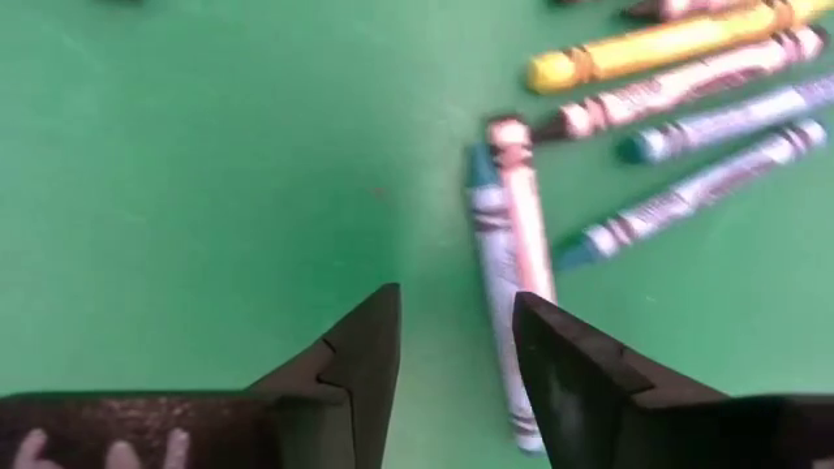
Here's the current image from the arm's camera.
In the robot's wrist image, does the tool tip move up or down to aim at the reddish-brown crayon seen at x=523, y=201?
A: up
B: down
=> A
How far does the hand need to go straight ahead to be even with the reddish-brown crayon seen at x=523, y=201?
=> 1.0 centimetres
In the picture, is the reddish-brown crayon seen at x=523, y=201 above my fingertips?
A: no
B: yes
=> B
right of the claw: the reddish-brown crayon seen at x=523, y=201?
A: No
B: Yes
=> B
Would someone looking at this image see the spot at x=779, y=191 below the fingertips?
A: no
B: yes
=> A
